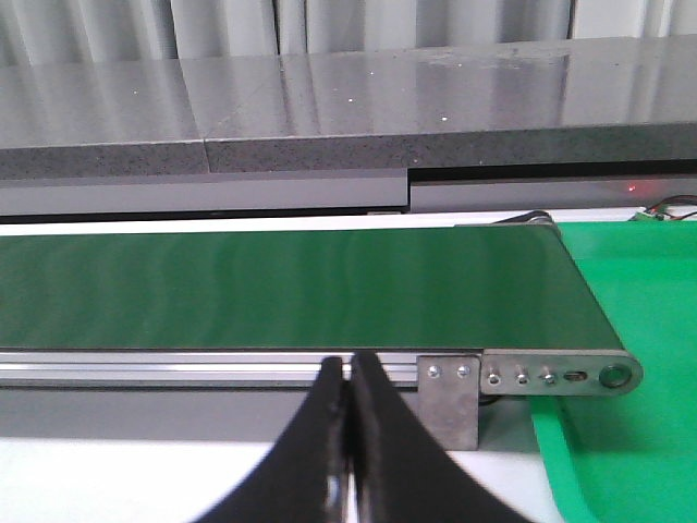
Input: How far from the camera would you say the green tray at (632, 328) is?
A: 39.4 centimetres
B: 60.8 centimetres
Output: A
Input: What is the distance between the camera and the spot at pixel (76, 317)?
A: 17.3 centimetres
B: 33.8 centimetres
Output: B
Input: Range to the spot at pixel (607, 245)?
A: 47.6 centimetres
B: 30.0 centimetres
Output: A
